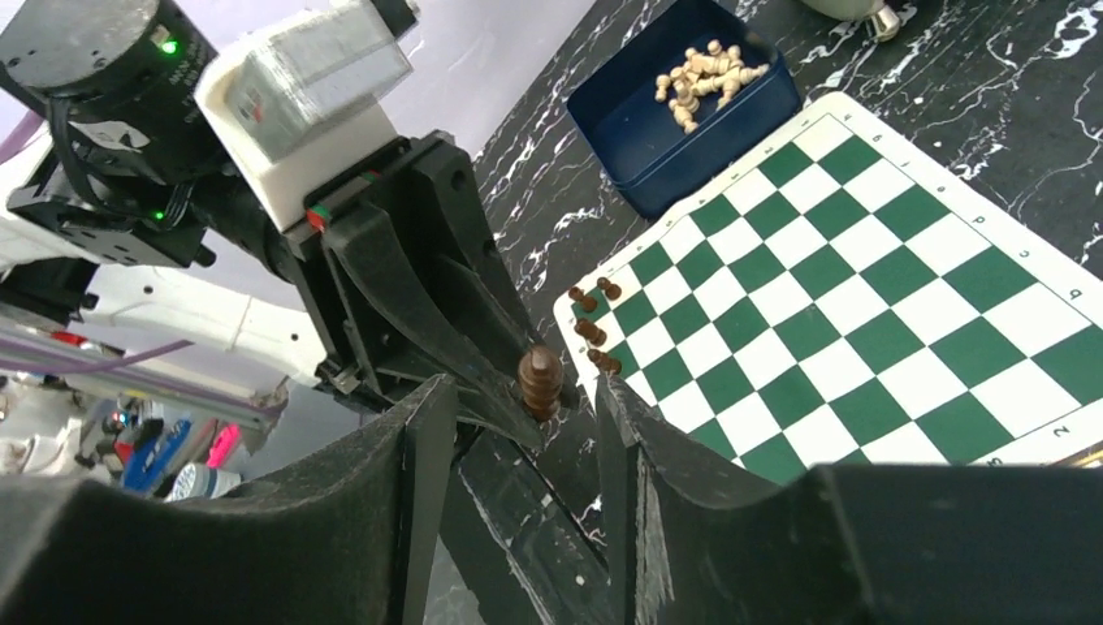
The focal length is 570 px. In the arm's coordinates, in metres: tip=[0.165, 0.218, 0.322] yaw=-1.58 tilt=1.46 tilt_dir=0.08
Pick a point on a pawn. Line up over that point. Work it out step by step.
Pawn: pixel (537, 367)
Spot straight below the gripper: (827, 545)
Error right in the picture: about -0.028 m
Error up in the picture: about 0.031 m
Picture right, in the arm's axes = (cos(yaw), sin(yaw)) = (cos(-1.58), sin(-1.58)) = (-0.009, -1.000)
Picture up, in the arm's axes = (-sin(yaw), cos(yaw)) = (1.000, -0.009)
Move = error right * picture right + error up * picture up = -0.028 * (-0.009, -1.000) + 0.031 * (1.000, -0.009) = (0.031, 0.028) m
Target = tip + move = (0.165, 0.218) + (0.031, 0.028) = (0.196, 0.246) m
Distance to move = sqrt(0.031^2 + 0.028^2) = 0.042 m
Lined up already (within 0.02 m)? 0.042 >= 0.02, so no
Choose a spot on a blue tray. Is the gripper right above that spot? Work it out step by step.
Blue tray: pixel (660, 162)
Spot straight below the gripper: (827, 545)
Error right in the picture: about -0.048 m
Error up in the picture: about 0.328 m
Picture right, in the arm's axes = (cos(yaw), sin(yaw)) = (cos(-1.58), sin(-1.58)) = (-0.009, -1.000)
Picture up, in the arm's axes = (-sin(yaw), cos(yaw)) = (1.000, -0.009)
Move = error right * picture right + error up * picture up = -0.048 * (-0.009, -1.000) + 0.328 * (1.000, -0.009) = (0.328, 0.045) m
Target = tip + move = (0.165, 0.218) + (0.328, 0.045) = (0.493, 0.263) m
Distance to move = sqrt(0.328^2 + 0.045^2) = 0.331 m
Lined up (within 0.02 m)? 0.331 >= 0.02, so no
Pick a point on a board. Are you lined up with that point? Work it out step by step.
Board: pixel (848, 322)
Spot straight below the gripper: (827, 545)
Error right in the picture: about 0.053 m
Error up in the picture: about 0.147 m
Picture right, in the arm's axes = (cos(yaw), sin(yaw)) = (cos(-1.58), sin(-1.58)) = (-0.009, -1.000)
Picture up, in the arm's axes = (-sin(yaw), cos(yaw)) = (1.000, -0.009)
Move = error right * picture right + error up * picture up = 0.053 * (-0.009, -1.000) + 0.147 * (1.000, -0.009) = (0.147, -0.054) m
Target = tip + move = (0.165, 0.218) + (0.147, -0.054) = (0.312, 0.164) m
Distance to move = sqrt(0.147^2 + (-0.054)^2) = 0.157 m
Lined up (within 0.02 m)? 0.157 >= 0.02, so no
